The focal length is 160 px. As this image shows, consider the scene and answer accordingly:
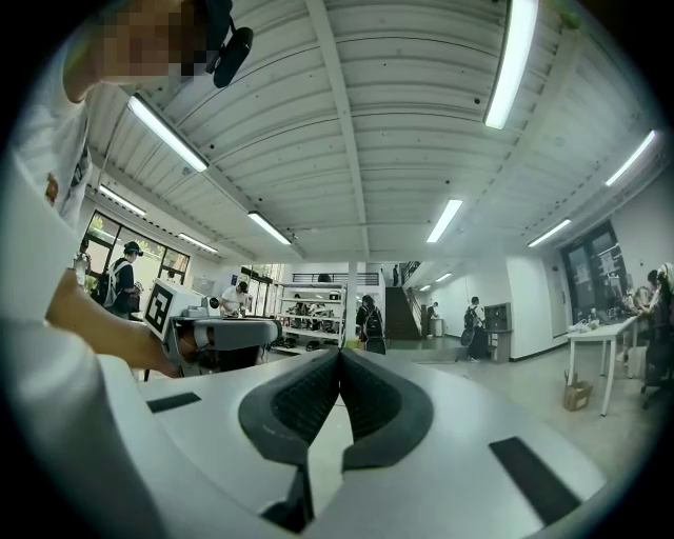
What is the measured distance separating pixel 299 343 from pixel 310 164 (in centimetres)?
406.4

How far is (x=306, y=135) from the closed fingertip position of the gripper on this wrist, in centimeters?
213.1

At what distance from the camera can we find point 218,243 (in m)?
4.097

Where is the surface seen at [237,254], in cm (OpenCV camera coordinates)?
(-343.5, -53.1, 479.1)

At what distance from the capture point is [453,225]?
2.854m

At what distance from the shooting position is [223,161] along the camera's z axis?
168.8 cm

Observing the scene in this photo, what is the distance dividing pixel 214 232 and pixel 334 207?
336.3cm

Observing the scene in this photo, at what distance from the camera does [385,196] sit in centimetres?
237.3

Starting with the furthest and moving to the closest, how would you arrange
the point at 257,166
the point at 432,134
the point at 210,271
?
the point at 210,271
the point at 257,166
the point at 432,134

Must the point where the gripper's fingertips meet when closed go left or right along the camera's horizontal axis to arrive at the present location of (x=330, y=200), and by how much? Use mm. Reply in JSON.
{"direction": "left", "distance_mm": 156}

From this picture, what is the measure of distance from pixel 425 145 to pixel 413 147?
0.508 ft

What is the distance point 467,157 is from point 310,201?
2.425 m

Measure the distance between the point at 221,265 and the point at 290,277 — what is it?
2.840 meters

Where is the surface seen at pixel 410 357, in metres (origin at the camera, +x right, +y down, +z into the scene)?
(1.790, 2.228, 3.563)

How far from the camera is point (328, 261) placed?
4604 millimetres

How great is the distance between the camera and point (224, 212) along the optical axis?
2.794 m

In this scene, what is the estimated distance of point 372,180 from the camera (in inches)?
82.39

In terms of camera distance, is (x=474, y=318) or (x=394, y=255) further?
(x=394, y=255)

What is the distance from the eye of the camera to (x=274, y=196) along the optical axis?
2.452 m

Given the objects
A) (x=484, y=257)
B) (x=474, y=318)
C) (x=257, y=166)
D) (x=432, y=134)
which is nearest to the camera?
(x=432, y=134)

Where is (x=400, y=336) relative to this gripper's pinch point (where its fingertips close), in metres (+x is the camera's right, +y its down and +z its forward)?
(2.311, 2.464, 5.452)

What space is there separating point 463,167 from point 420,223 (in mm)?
1386

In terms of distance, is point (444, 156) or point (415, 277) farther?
point (415, 277)

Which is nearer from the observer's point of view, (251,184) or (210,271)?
(251,184)

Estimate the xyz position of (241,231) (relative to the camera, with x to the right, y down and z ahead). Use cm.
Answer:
(-244.3, -97.1, 353.8)

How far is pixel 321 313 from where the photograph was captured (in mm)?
3815

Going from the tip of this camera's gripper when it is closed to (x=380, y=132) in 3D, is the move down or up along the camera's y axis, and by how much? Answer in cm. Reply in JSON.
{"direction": "up", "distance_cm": 157.5}
